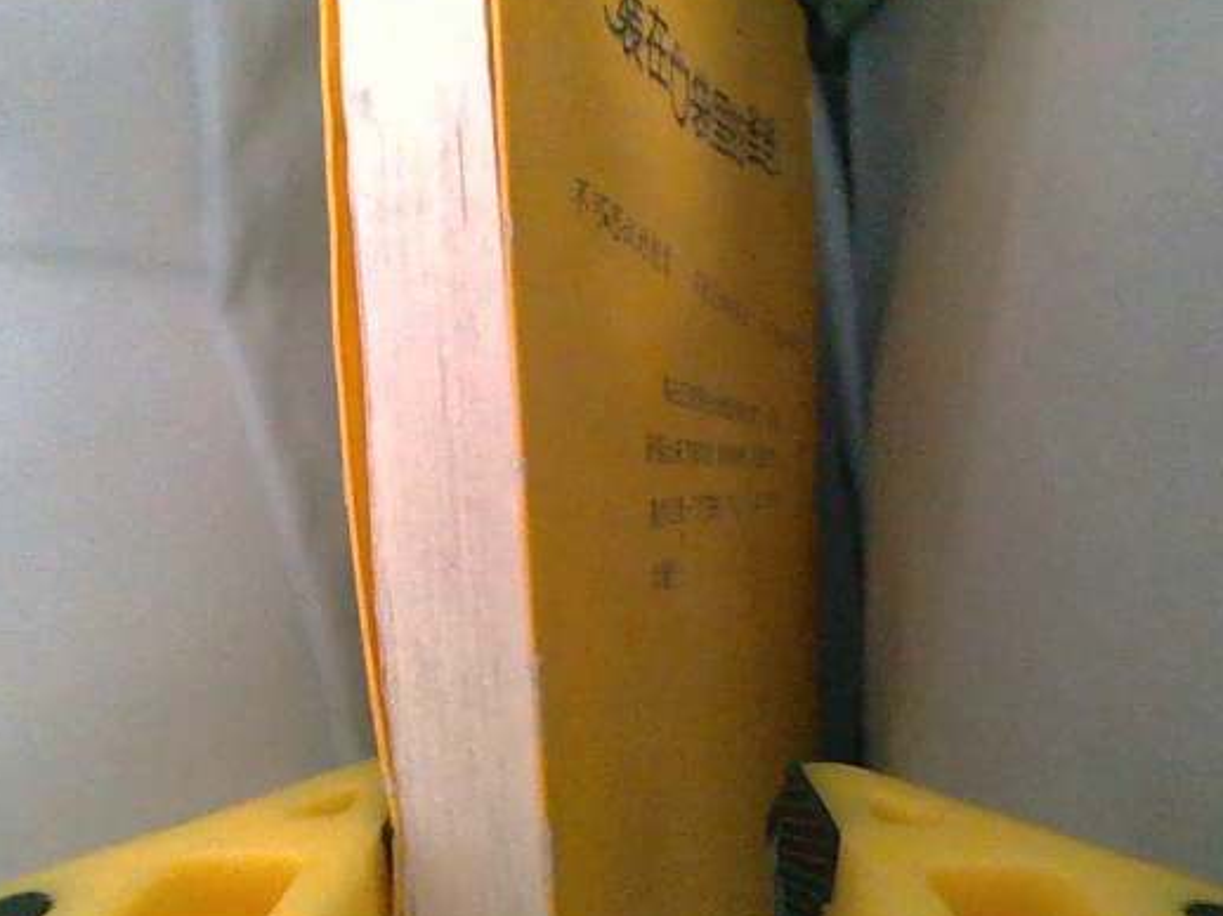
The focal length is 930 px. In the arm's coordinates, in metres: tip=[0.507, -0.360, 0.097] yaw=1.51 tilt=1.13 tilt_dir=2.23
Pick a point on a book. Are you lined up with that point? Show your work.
Book: at (648, 362)
Going straight down, the gripper lands at: (615, 804)
Gap right in the picture: about -0.008 m (as if seen from straight overhead; perspective puts the point's pixel right of the landing spot)
Gap up in the picture: about 0.044 m
Picture right, in the arm's axes = (cos(yaw), sin(yaw)) = (cos(1.51), sin(1.51)) = (0.061, 0.998)
Picture up, in the arm's axes = (-sin(yaw), cos(yaw)) = (-0.998, 0.061)
Move = gap right * picture right + gap up * picture up = -0.008 * (0.061, 0.998) + 0.044 * (-0.998, 0.061) = (-0.044, -0.005) m
Target = tip + move = (0.507, -0.360) + (-0.044, -0.005) = (0.463, -0.365) m
Length of the move = sqrt((-0.044)^2 + (-0.005)^2) = 0.044 m
Lined up (within 0.02 m)? 0.044 >= 0.02, so no
